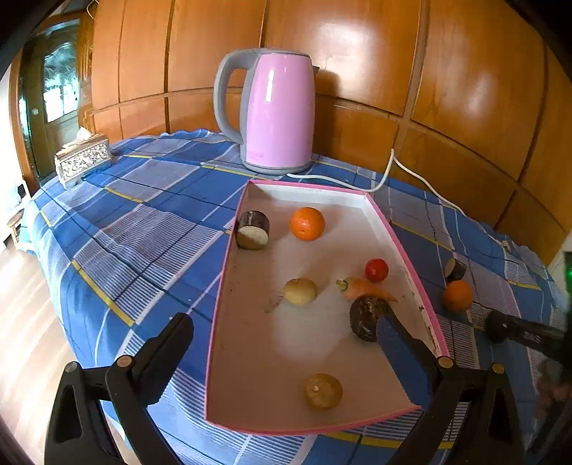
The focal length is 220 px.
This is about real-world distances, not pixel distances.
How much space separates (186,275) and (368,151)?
1.582 feet

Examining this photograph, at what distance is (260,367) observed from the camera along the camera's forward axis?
0.479ft

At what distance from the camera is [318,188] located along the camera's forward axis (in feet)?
1.023

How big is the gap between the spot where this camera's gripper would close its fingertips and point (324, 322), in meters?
0.067

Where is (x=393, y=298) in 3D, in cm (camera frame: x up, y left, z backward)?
(-4.8, -10.9, -19.6)

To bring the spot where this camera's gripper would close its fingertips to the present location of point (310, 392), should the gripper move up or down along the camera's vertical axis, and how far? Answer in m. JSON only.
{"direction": "down", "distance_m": 0.057}

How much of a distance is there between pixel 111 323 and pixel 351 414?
0.719ft

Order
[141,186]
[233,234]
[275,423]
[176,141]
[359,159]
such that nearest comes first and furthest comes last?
[275,423] → [233,234] → [141,186] → [359,159] → [176,141]

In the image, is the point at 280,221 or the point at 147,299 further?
the point at 280,221

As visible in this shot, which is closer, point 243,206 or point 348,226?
point 243,206

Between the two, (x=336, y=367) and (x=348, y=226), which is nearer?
(x=336, y=367)

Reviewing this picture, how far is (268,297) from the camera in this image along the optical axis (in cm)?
19.4

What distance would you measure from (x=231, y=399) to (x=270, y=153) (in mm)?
364

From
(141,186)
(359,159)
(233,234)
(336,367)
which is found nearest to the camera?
(336,367)

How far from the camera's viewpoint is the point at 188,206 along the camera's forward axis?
0.298 m

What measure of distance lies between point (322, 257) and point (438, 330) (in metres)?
0.144

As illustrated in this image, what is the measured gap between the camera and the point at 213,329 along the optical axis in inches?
5.31

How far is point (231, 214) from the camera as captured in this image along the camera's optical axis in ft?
0.946

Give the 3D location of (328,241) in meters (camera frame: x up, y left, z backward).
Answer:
(0.009, -0.053, -0.260)

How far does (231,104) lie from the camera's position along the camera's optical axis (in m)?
0.513

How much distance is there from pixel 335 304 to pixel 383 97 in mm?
469

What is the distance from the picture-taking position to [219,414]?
4.46 inches

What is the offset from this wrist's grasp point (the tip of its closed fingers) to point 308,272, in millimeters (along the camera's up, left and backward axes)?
(12, -25, -91)

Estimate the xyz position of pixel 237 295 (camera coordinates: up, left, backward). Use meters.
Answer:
(-0.042, 0.041, -0.191)

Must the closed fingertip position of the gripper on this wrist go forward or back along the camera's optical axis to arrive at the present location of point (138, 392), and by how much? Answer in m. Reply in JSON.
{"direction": "back", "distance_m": 0.080}

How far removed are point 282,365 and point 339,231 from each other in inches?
7.23

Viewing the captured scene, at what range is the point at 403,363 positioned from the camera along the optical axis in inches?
2.89
